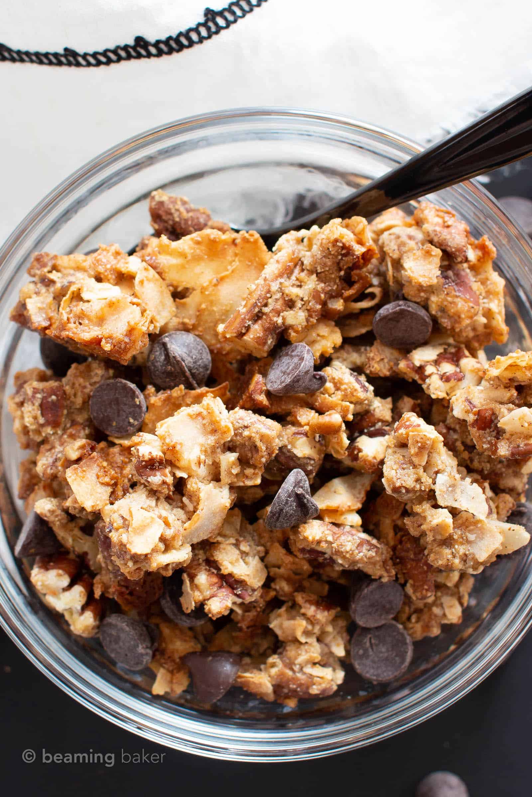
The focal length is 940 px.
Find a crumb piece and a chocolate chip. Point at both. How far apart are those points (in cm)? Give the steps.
Crumb piece: at (299, 286), depth ≈ 15.1 cm
Chocolate chip: at (179, 361), depth ≈ 14.8 cm
Gap in the image plane ≈ 2.3 cm
Depth gap = 15.1 - 14.8 = 0.3 cm
Straight-line distance = sqrt(gap in the image plane^2 + depth gap^2) = sqrt(2.3^2 + 0.3^2) = 2.3 cm
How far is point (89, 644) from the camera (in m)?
0.172
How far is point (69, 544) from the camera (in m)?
0.159
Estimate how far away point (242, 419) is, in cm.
14.4
